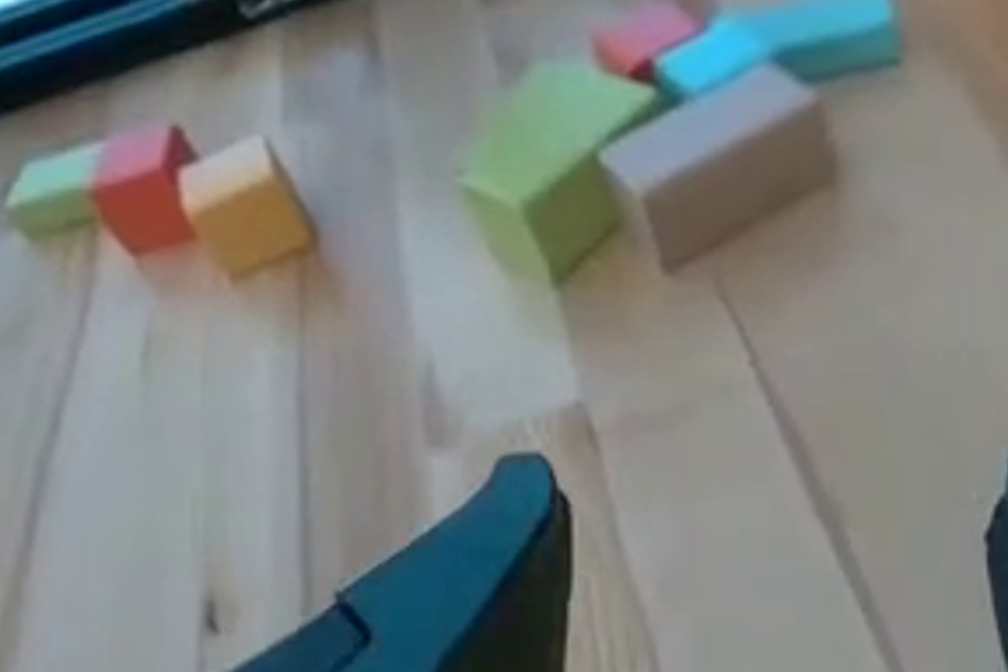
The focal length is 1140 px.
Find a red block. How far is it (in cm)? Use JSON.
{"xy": [138, 180], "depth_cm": 38.0}
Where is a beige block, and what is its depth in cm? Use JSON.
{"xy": [719, 162], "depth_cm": 31.5}
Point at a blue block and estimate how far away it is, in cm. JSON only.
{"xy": [827, 33], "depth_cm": 37.2}
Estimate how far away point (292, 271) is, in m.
0.372
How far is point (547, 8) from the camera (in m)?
0.464
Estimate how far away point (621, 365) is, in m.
0.306
